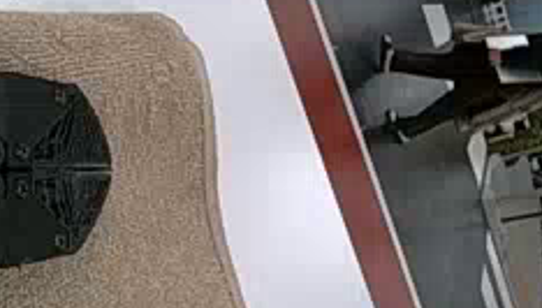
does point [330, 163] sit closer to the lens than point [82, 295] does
No
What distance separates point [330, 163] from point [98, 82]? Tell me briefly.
Looks like 2427 mm.
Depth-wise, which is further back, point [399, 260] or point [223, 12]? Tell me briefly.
Looks like point [399, 260].
